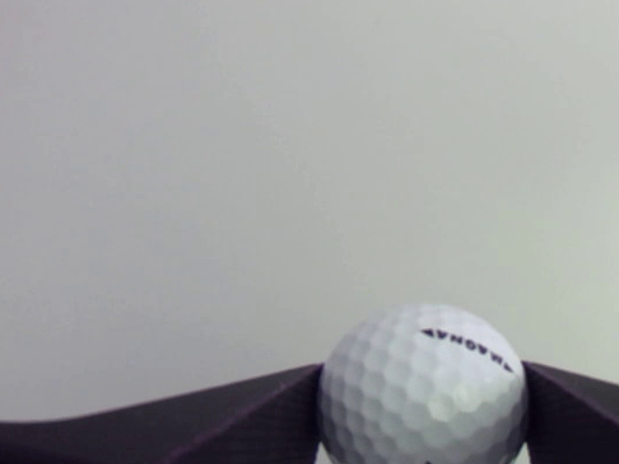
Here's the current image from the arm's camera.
the white golf ball at 424,406 camera depth: 4.1 inches
range to pixel 540,172: 9.5 inches
pixel 381,402 or pixel 45,401 nearer camera: pixel 381,402
pixel 452,280 camera depth: 9.2 inches
camera range to pixel 56,22: 13.6 inches
spatial distance the white golf ball at 424,406 to pixel 45,401: 9.5 inches
